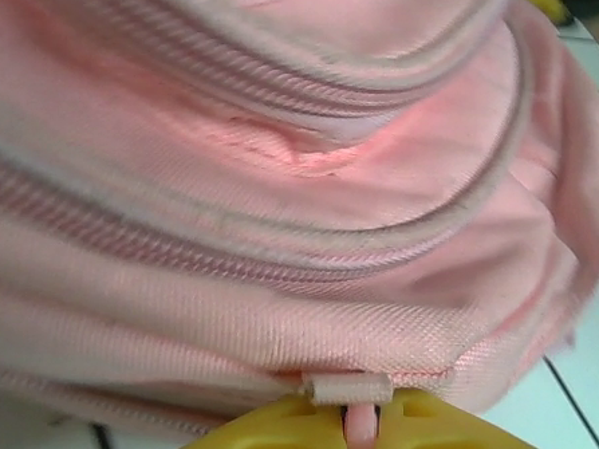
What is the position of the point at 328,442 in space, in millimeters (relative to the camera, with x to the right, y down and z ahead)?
(4, 29, 71)

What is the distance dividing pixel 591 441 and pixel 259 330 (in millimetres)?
233

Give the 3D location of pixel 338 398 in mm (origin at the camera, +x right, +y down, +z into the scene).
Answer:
(6, 25, 76)

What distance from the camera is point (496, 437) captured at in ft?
0.230

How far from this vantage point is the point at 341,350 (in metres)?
0.082

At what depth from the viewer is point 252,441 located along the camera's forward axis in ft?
0.237

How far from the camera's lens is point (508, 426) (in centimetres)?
22.3

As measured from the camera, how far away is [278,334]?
0.269 ft

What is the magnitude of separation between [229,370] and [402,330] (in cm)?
2.9

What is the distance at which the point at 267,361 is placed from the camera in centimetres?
8.2

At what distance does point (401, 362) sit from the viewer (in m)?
0.086

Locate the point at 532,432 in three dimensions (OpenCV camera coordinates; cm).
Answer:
(10.4, 9.3, 22.7)

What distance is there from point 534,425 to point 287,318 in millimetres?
197

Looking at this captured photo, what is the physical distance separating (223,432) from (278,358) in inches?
0.52

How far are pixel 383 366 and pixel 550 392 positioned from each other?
0.202m

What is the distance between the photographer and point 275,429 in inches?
2.94

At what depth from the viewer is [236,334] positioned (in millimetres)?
83
